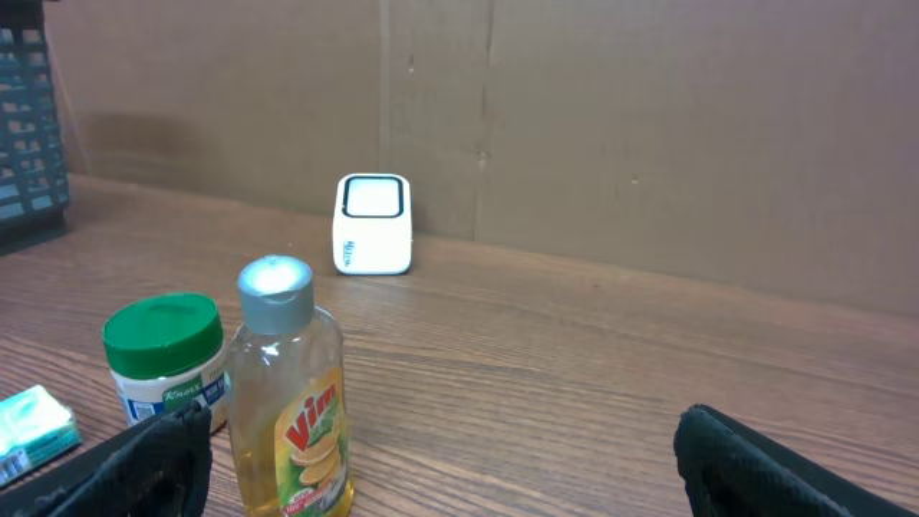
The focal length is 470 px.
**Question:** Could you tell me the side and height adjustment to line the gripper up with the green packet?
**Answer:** 0.259 meters left and 0.147 meters down should do it.

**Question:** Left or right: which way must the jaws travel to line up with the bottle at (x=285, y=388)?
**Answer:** Left, that's it.

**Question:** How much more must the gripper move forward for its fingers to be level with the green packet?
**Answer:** 0.141 meters.

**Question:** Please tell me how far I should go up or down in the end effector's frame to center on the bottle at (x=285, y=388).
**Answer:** The up/down move of the end effector in its own frame that lines it up with the bottle at (x=285, y=388) is 0.073 meters down.

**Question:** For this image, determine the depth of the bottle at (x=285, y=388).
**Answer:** 0.213 meters.

